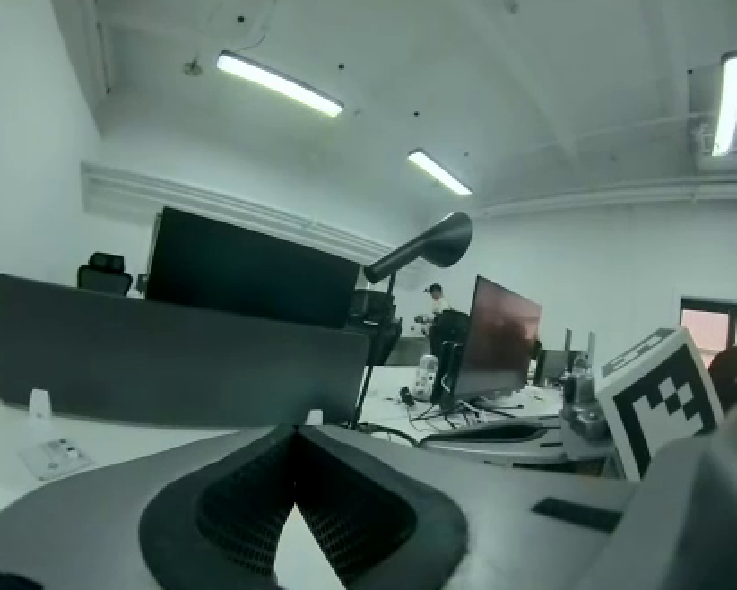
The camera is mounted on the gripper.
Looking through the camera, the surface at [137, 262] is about 2.4 m away.
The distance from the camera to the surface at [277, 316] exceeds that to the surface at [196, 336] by 0.3 m.
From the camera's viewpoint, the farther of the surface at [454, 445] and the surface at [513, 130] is the surface at [513, 130].
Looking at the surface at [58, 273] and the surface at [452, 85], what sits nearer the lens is the surface at [58, 273].
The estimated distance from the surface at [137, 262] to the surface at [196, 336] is 3.1 m.
